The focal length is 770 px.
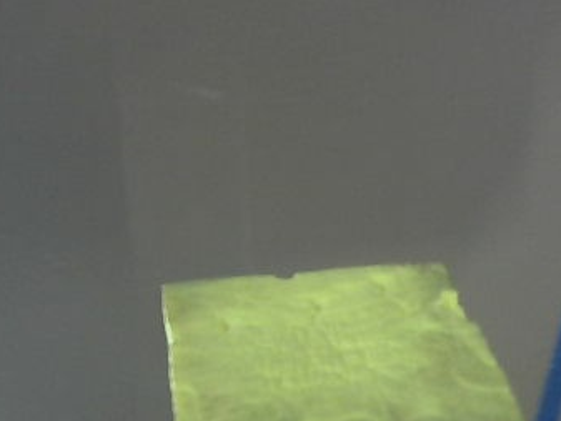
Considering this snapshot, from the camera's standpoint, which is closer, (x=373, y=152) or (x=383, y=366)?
(x=383, y=366)

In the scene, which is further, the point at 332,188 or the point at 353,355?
the point at 332,188

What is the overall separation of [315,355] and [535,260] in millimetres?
146

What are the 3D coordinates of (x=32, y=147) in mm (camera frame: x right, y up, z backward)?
(-71, 18, -221)

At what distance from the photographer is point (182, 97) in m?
0.220

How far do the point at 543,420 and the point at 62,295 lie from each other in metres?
0.185

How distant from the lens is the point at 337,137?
0.232 metres

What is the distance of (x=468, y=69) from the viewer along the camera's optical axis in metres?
0.227

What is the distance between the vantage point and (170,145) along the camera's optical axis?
0.226 m

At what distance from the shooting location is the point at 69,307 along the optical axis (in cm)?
24.6

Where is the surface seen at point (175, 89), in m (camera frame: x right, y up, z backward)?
(-0.030, 0.035, -0.219)

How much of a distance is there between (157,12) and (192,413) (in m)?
0.120

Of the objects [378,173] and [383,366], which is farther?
[378,173]

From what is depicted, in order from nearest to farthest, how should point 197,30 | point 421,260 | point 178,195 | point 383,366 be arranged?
point 383,366 < point 197,30 < point 178,195 < point 421,260

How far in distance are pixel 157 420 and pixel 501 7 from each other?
177 mm

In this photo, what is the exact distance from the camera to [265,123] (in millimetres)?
227

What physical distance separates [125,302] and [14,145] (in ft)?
0.202

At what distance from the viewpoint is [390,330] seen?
0.143 metres

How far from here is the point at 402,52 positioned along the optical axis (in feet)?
0.729

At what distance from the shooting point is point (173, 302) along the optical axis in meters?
0.148

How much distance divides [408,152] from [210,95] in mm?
63

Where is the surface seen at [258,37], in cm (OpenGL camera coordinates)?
(-0.6, 4.8, -21.5)

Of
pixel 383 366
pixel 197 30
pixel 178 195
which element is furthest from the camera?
pixel 178 195
